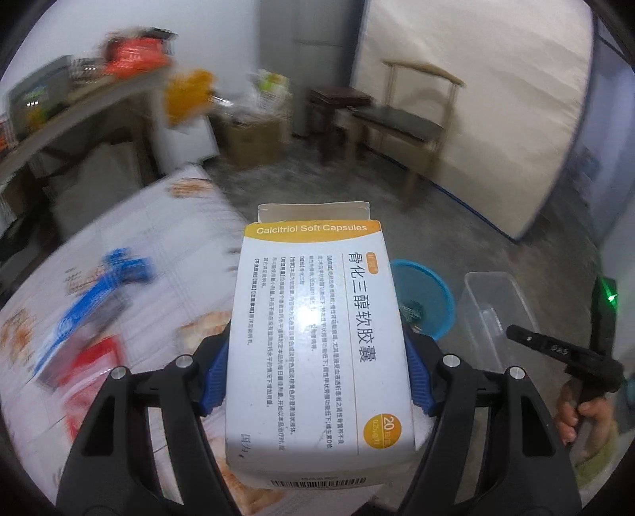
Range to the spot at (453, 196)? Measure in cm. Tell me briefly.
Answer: The distance from the camera to the spot at (453, 196) is 131cm.
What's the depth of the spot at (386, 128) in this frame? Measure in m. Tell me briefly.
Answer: The spot at (386, 128) sits 0.95m from the camera.
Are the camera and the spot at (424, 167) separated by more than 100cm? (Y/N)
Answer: Y.
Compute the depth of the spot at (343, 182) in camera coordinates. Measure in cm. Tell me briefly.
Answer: From the lens, the spot at (343, 182) is about 133cm away.
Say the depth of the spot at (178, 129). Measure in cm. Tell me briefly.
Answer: The spot at (178, 129) appears at a camera distance of 120cm.
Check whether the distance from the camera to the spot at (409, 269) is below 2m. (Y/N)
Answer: Y.
